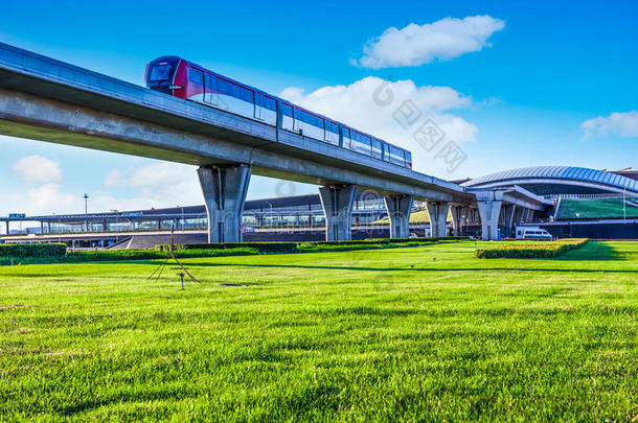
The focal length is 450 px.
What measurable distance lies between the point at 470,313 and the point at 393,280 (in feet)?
20.8

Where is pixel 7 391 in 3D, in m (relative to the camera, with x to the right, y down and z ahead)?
(-2.86, 1.65, 4.17)

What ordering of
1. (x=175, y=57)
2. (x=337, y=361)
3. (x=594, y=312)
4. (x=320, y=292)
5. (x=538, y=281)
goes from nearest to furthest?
(x=337, y=361), (x=594, y=312), (x=320, y=292), (x=538, y=281), (x=175, y=57)

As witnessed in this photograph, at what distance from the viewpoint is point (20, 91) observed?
24.3 metres

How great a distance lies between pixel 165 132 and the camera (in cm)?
3250

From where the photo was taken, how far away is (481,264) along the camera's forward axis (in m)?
21.8

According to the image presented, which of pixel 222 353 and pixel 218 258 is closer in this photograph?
pixel 222 353

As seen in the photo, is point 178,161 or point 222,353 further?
point 178,161

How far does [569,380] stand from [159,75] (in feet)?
102

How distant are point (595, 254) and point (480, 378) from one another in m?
29.8

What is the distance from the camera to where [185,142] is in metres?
34.0

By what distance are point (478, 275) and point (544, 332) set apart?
33.1ft

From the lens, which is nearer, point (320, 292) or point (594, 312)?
point (594, 312)

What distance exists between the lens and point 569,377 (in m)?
4.48

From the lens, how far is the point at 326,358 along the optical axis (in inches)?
198

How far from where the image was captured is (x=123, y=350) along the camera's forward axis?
5344 mm

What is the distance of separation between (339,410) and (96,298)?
7723 mm

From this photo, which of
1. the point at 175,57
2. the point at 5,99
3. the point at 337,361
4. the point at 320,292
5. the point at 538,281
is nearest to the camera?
the point at 337,361

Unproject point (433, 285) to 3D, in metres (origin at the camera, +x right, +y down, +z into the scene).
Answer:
(3.06, 1.98, 12.10)

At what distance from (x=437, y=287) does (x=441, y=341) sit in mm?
5909

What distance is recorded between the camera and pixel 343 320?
7082 mm

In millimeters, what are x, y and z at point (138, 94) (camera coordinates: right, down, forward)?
(-10699, -6947, 26891)

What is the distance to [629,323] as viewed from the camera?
686cm
